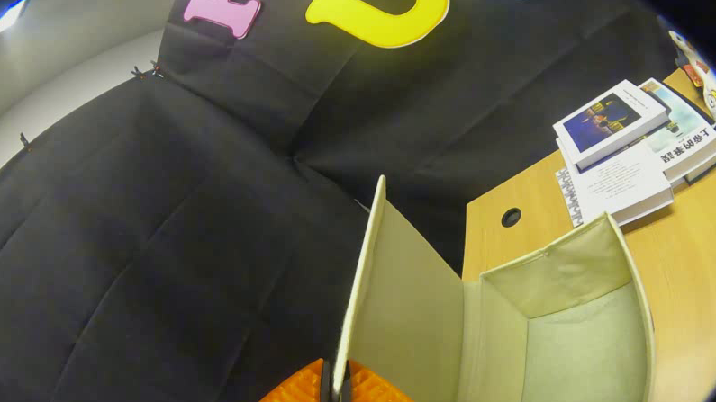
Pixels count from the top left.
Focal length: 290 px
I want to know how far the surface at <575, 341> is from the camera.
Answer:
290 mm
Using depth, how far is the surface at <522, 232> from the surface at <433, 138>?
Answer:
385 mm
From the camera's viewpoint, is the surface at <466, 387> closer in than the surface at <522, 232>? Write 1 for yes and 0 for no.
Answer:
1
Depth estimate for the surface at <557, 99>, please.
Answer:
576 mm
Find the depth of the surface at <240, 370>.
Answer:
520 mm
